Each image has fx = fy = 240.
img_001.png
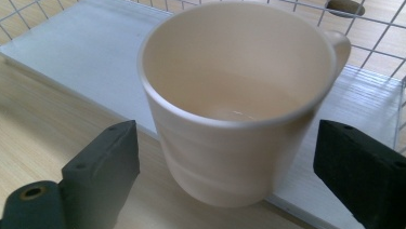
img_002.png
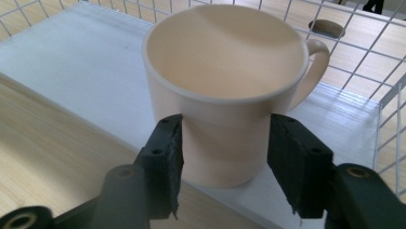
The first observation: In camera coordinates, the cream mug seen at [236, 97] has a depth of 17.0 centimeters.
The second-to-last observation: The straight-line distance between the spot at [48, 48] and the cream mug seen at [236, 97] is 22.8 centimeters.
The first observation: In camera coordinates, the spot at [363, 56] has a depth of 25.0 centimeters.
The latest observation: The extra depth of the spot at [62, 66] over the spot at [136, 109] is 3.7 centimeters.
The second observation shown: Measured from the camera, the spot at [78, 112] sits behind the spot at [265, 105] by 11.3 centimeters.
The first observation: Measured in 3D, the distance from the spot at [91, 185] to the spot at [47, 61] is 24.1 centimeters.
